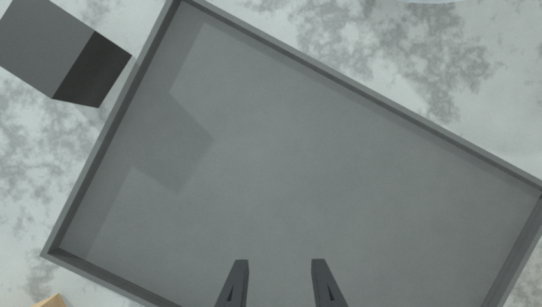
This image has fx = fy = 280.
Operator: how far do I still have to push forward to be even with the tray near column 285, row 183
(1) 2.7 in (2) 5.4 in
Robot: 1
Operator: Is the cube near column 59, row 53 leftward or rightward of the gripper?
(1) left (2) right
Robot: 1
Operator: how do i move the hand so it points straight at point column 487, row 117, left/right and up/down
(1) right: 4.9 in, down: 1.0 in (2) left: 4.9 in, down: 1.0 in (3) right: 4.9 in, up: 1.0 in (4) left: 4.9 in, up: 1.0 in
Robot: 3
